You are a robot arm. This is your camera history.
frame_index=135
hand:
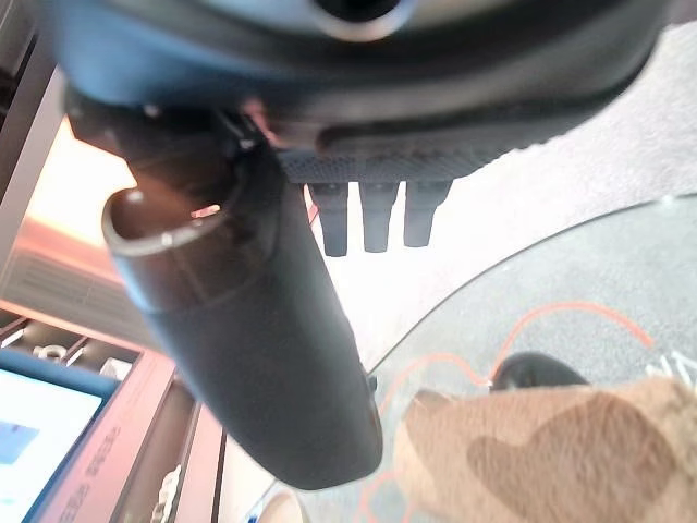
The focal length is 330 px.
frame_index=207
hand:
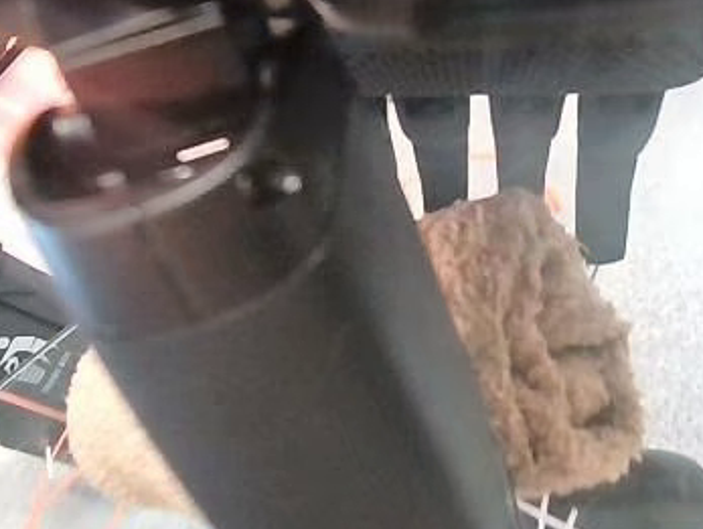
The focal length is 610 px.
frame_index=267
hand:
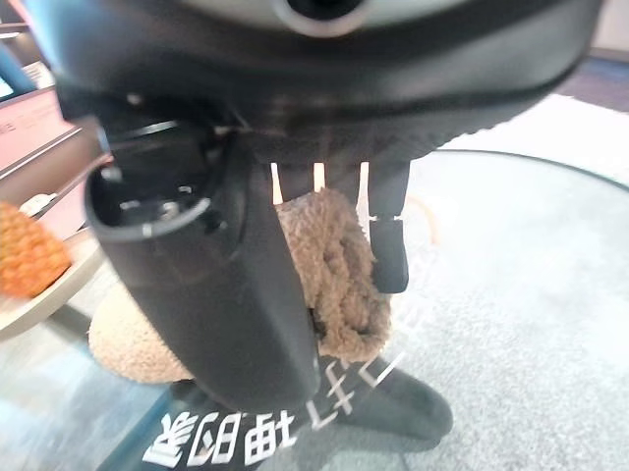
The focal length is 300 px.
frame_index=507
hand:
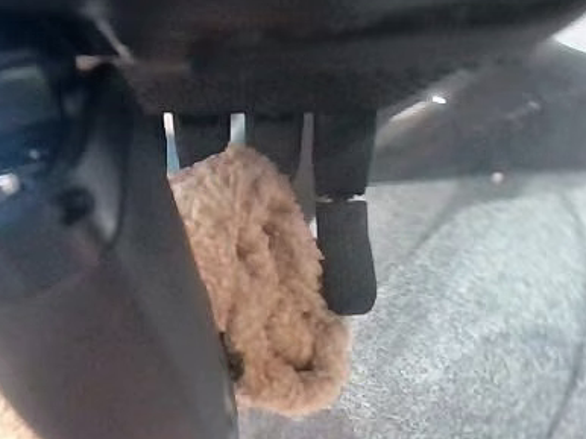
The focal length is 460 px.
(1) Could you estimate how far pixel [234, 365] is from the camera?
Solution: ~10.1 cm.
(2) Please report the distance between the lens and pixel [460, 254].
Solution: ~53.5 cm.
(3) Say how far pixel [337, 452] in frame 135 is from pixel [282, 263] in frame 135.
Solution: ~6.8 cm.
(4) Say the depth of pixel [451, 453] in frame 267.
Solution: ~40.2 cm.
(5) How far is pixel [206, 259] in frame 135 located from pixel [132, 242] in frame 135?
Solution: ~1.4 cm.
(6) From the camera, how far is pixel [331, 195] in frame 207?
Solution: ~6.6 cm.
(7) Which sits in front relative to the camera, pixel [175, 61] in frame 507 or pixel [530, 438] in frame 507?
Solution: Pixel [175, 61] in frame 507.
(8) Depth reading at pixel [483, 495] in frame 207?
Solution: ~9.6 cm.
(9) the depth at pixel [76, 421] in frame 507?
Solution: ~7.5 cm.
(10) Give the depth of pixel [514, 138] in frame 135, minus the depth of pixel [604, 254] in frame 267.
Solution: -44.5 cm.
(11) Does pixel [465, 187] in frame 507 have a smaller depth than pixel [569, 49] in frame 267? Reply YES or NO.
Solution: NO.
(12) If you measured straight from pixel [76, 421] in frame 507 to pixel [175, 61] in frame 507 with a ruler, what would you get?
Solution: ~6.2 cm.
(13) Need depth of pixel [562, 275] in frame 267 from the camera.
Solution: ~51.3 cm.
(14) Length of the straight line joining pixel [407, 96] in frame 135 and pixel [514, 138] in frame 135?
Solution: ~2.4 cm.
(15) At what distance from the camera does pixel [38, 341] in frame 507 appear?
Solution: ~6.5 cm.
